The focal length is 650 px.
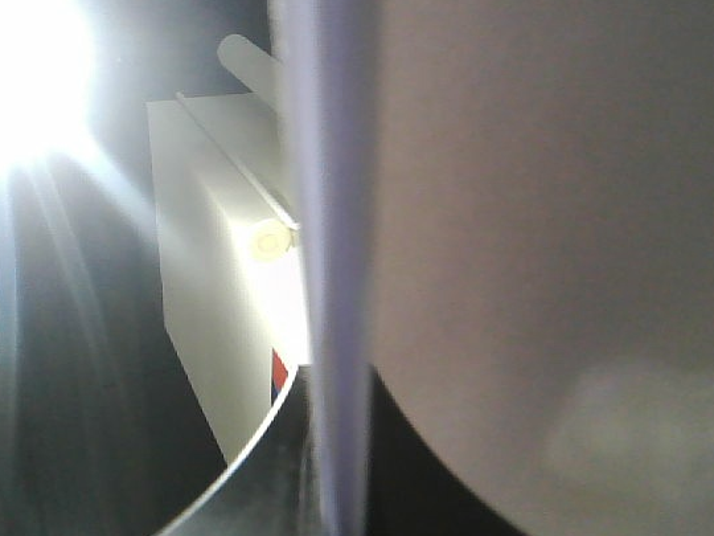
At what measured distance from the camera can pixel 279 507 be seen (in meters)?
0.07

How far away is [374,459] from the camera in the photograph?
0.09 metres

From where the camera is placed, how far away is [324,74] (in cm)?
7.3

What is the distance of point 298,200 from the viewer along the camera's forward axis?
0.07 metres

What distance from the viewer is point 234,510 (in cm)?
7.2

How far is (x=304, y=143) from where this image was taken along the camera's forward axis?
0.291 feet

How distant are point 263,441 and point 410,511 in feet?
0.08

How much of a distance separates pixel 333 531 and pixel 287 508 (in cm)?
4.8

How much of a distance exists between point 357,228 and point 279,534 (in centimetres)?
22.4

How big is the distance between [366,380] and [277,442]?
2.5 cm

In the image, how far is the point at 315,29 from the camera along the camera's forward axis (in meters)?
0.06

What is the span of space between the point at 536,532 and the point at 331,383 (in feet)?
1.34

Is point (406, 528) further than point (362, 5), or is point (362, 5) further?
point (362, 5)

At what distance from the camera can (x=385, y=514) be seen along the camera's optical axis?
7.4 cm

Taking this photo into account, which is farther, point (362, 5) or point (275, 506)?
point (362, 5)

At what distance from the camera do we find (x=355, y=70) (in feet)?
0.85

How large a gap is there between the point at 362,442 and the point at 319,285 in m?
0.03

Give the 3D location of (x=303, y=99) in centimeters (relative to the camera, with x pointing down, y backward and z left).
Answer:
(-1.9, -7.3, 0.6)

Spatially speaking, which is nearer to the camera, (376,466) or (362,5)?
(376,466)

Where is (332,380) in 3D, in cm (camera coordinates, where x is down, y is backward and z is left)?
(1.9, -10.9, 0.4)

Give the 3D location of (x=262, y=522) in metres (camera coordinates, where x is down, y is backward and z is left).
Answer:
(0.027, -0.070, 0.010)
